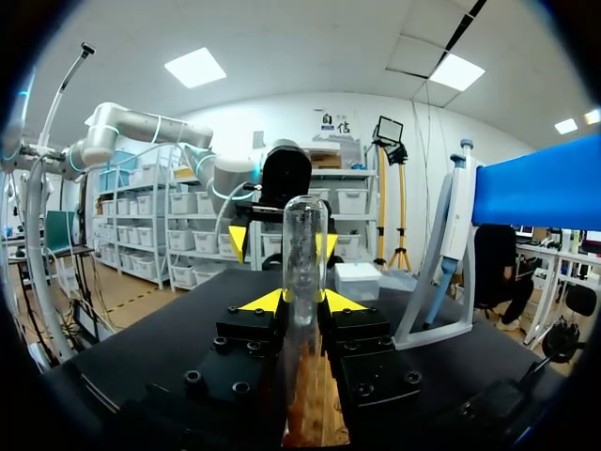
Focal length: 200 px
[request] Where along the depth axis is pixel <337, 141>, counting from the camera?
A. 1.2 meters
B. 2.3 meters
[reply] B. 2.3 meters
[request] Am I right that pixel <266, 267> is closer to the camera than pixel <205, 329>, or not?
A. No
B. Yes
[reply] A. No
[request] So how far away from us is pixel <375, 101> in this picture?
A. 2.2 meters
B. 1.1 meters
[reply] A. 2.2 meters
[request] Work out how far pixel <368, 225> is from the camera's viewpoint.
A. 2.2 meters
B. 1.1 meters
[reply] A. 2.2 meters
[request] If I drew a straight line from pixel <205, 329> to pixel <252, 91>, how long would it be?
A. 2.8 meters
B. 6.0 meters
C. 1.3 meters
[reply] A. 2.8 meters
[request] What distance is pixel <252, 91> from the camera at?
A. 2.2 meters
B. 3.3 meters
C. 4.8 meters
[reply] A. 2.2 meters
